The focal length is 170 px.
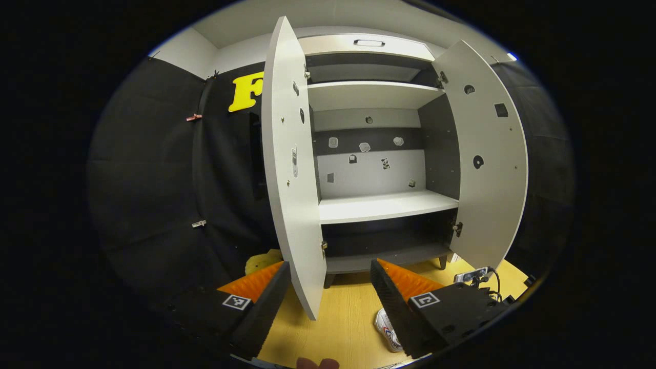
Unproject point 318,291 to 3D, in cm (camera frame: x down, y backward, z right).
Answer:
(28.8, -31.8, -2.5)

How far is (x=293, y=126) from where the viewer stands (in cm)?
26.1

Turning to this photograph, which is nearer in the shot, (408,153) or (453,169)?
(453,169)

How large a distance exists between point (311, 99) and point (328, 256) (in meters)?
0.651

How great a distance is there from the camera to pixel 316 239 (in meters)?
0.377

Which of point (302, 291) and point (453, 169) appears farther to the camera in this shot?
point (453, 169)

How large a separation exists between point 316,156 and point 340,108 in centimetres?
26.3

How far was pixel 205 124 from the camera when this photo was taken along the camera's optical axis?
75.2 centimetres

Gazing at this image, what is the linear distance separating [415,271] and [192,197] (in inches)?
47.11

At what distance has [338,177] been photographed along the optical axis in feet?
2.295

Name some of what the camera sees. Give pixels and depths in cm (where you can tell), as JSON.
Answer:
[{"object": "white shoe", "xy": [385, 328]}, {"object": "shoe cabinet", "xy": [382, 205], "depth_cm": 53.6}, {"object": "cable", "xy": [498, 279]}]

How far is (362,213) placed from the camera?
1.543 ft

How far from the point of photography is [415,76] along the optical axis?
1.681 feet

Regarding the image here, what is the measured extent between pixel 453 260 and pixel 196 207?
1355mm

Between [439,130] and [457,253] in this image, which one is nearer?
[457,253]

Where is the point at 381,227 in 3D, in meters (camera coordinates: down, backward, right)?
(0.213, -0.704, 0.243)

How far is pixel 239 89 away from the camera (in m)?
0.746

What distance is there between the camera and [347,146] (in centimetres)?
67.4
